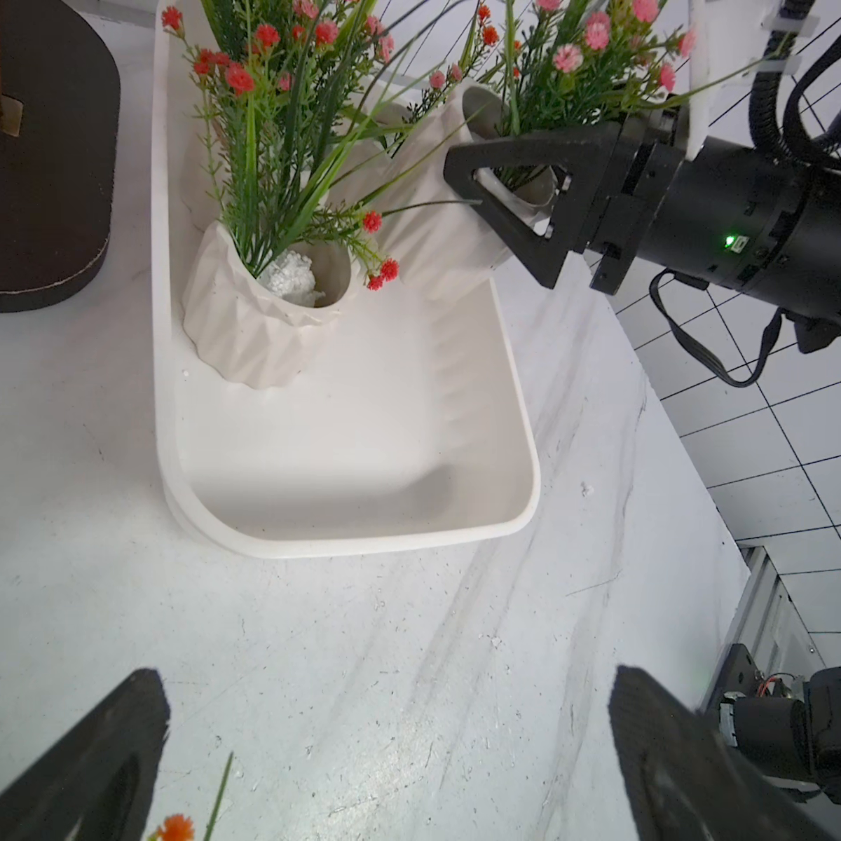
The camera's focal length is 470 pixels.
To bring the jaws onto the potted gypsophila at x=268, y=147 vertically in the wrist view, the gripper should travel 9.6 cm up.
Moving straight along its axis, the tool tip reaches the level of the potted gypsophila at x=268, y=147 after 18.9 cm.
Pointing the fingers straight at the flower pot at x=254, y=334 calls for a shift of 6.6 cm to the left and 1.0 cm up.
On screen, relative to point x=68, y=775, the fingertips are higher.
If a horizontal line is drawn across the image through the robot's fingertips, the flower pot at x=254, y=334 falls above it.
